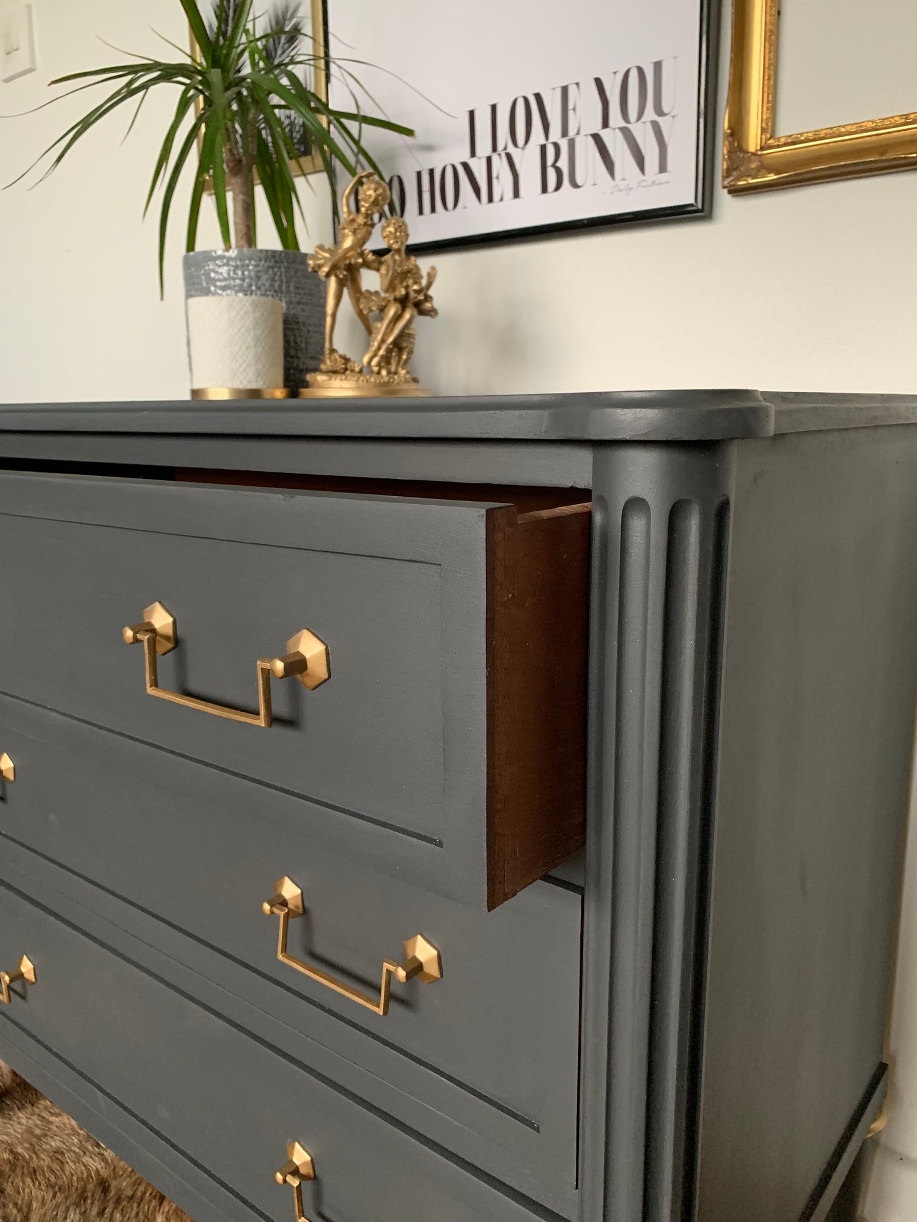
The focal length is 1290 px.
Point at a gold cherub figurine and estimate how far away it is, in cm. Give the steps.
Location: (368, 303)
Edges: (370, 171), (370, 396)
Size in pixels = 396 − 171 = 225 px
True size ≈ 21.2 cm
Distance = focal length × true size / size in pixels = 1290 × 21.2 / 225 = 121.5 cm
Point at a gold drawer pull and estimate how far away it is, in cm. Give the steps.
Location: (285, 666)
Edges: (126, 641), (324, 680)
Size in pixels = √((324 − 126)² + (680 − 641)²) = 202 px
True size ≈ 13.3 cm
Distance = focal length × true size / size in pixels = 1290 × 13.3 / 202 = 84.9 cm
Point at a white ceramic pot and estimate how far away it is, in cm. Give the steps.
Location: (269, 283)
Edges: (194, 250), (323, 343)
Size in pixels = √((323 − 194)² + (343 − 250)²) = 159 px
True size ≈ 15.7 cm
Distance = focal length × true size / size in pixels = 1290 × 15.7 / 159 = 127.4 cm
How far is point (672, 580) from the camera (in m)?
0.788
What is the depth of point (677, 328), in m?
1.250
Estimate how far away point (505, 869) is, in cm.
78.8
